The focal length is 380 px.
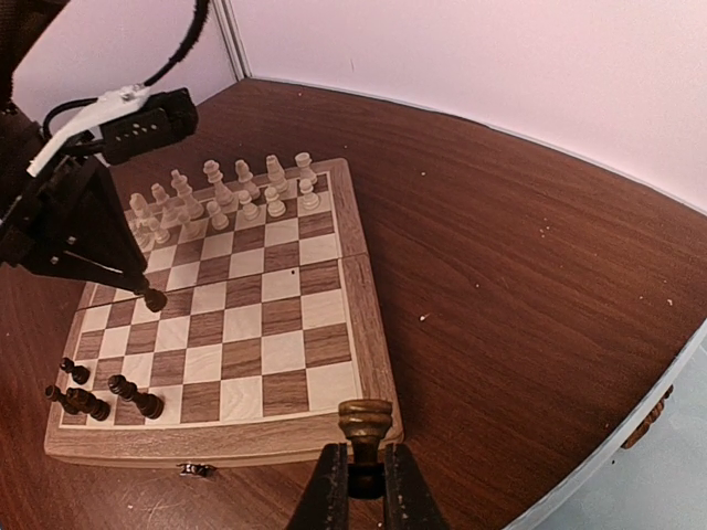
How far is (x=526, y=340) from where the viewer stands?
0.253 m

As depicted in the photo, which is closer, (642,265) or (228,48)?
(642,265)

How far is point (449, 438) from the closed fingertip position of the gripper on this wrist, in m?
0.149

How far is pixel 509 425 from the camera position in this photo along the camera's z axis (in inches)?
8.47

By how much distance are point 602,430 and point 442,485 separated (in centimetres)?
11.6

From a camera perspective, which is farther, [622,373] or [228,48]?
[228,48]

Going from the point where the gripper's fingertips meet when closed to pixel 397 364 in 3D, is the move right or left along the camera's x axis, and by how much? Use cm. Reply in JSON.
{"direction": "right", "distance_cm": 2.5}

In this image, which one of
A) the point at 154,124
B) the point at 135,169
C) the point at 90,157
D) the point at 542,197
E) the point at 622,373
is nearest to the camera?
the point at 154,124

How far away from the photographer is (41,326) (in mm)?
321

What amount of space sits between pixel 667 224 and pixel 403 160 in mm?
308

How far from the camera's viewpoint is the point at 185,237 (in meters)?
0.338

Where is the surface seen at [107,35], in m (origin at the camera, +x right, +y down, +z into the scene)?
(-0.441, -0.396, 0.471)

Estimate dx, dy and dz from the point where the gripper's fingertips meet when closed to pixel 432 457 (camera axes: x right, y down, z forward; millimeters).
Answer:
(45, 68, 118)

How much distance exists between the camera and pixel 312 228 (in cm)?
32.1

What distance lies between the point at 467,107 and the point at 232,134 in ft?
1.131

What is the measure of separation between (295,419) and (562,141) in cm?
44.6

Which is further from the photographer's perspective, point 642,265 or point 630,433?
point 642,265

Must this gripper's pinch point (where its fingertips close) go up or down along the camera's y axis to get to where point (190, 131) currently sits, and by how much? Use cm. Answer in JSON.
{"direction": "up", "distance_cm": 12.2}

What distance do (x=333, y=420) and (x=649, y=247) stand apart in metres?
0.325

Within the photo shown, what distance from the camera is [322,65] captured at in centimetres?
59.4

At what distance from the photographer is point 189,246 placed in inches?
12.93

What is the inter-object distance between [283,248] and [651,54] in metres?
0.431

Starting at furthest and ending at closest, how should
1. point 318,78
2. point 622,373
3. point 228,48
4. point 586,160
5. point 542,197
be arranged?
point 228,48
point 318,78
point 586,160
point 542,197
point 622,373

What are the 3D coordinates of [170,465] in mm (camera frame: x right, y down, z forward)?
(-129, 140, 210)

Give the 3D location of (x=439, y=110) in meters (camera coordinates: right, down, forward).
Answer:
(0.119, -0.222, 0.515)

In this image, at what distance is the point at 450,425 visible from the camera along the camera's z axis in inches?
8.74

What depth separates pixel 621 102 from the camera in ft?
1.085
